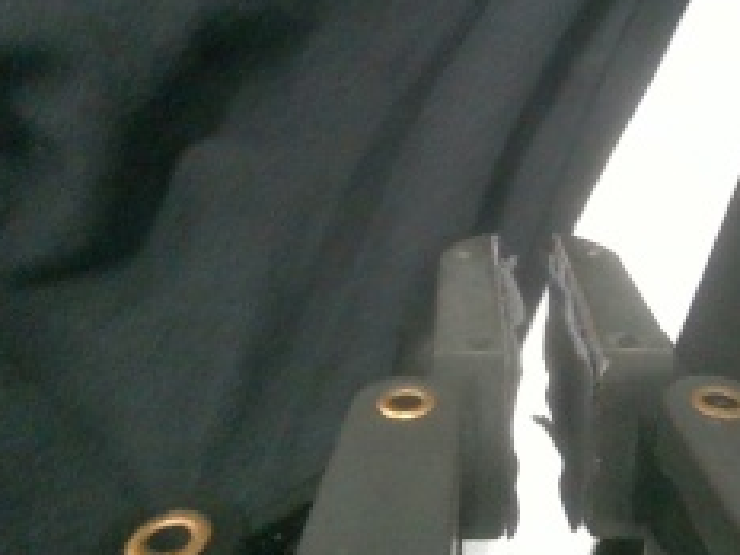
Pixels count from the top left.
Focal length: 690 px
Prompt: Tell me if the spot at (x=4, y=138) is nearer to the camera than 22 cm. (Y/N)
Response: Y

Prompt: Looking at this photo, what's the depth of the spot at (x=582, y=164)?
Response: 14.6 cm

Prompt: Is the camera more than 14 cm away from the spot at (x=1, y=393)? (Y/N)
Response: N

Prompt: which is deeper the spot at (x=457, y=186) or the spot at (x=582, y=467)
Response: The spot at (x=457, y=186)

